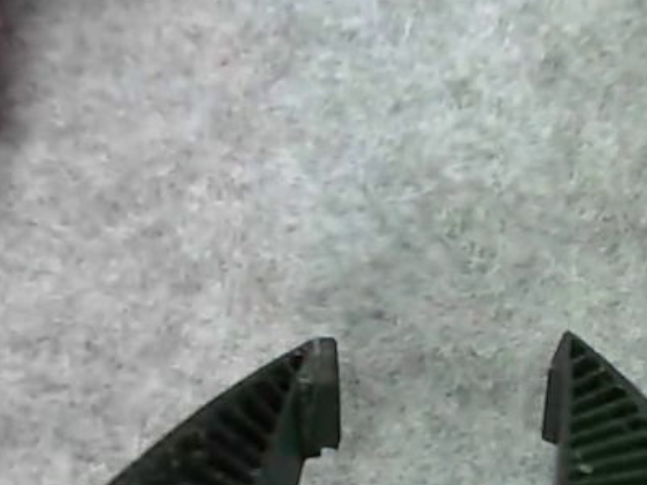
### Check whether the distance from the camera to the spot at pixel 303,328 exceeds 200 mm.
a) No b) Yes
a) No

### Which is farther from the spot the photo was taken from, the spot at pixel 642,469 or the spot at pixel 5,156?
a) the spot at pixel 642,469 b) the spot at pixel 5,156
b) the spot at pixel 5,156

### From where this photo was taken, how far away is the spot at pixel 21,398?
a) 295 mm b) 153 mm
b) 153 mm

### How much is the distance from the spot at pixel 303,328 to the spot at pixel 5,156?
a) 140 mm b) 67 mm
b) 67 mm

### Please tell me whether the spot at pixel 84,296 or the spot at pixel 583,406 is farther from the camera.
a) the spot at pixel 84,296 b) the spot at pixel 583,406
a) the spot at pixel 84,296

